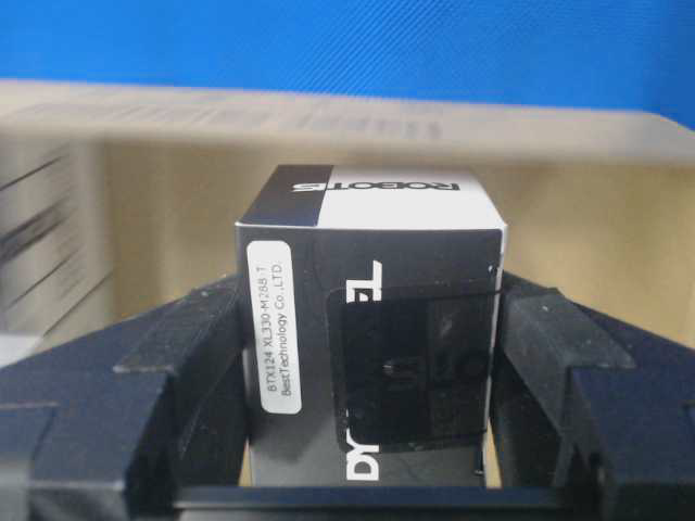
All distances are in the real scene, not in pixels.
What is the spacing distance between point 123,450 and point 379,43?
5.80 inches

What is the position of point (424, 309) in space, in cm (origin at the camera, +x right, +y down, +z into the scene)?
(1.4, 0.7, 12.2)

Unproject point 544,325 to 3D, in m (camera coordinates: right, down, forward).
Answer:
(0.031, 0.009, 0.110)

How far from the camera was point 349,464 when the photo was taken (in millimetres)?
134

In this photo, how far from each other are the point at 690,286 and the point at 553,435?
0.234 feet

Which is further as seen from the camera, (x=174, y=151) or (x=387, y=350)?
(x=174, y=151)

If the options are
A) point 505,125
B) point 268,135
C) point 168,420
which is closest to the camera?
point 168,420

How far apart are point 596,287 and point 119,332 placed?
161mm

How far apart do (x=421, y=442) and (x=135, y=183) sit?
133mm

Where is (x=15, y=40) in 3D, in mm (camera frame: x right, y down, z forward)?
(-96, -67, 206)

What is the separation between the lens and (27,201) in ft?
0.575

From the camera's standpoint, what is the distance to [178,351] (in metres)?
0.100

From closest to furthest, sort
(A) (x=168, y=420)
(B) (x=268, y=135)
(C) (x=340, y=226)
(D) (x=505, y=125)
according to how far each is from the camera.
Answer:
1. (A) (x=168, y=420)
2. (C) (x=340, y=226)
3. (B) (x=268, y=135)
4. (D) (x=505, y=125)

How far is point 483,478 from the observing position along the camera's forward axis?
135 mm

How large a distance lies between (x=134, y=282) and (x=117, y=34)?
3.10 inches

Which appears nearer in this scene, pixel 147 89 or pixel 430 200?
pixel 430 200

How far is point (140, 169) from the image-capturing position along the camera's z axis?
218 mm

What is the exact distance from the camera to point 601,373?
9.1 cm

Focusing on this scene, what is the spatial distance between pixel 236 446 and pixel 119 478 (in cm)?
5.4

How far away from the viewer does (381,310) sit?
0.401 ft

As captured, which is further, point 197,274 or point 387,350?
point 197,274

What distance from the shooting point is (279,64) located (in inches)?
7.95

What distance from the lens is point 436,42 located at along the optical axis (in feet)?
0.639
